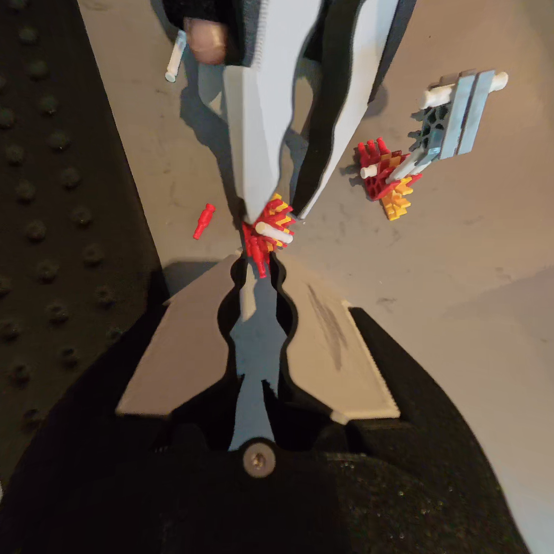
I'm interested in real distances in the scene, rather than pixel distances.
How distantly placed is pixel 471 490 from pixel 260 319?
0.384ft

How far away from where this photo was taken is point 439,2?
8.01 inches

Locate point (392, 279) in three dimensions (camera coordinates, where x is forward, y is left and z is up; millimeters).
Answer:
(170, -68, -2)

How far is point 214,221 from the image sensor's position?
166mm

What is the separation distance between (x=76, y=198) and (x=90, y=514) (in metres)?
0.146

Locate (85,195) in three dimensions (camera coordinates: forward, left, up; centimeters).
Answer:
(14.0, 10.0, 4.2)

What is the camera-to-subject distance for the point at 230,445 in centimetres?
14.7

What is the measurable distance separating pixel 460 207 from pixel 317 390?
168mm

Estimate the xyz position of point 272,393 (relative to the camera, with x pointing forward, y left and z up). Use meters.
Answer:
(0.153, 0.003, -0.065)

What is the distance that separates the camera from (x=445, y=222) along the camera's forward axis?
7.05 inches

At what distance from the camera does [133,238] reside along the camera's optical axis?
14.3 centimetres

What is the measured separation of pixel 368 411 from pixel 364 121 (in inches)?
7.10

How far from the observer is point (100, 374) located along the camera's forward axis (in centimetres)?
6.8

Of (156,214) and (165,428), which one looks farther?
(156,214)

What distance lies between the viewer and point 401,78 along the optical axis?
0.192m

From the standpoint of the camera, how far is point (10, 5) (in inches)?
5.93

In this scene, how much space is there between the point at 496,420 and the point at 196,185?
0.219 meters

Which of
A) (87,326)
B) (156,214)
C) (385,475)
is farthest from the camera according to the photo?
(156,214)

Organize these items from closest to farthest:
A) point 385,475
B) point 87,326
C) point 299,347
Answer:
point 385,475, point 299,347, point 87,326

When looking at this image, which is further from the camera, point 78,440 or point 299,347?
point 299,347

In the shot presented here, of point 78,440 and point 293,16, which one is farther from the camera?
point 293,16

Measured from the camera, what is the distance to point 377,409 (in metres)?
0.065

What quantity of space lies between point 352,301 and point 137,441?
134 mm
